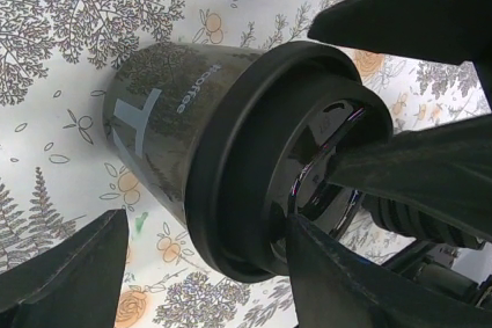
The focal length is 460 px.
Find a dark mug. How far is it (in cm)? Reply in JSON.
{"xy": [234, 135], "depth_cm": 13.2}
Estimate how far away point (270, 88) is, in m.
0.142
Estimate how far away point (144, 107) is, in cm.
17.6
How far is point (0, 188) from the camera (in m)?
0.198
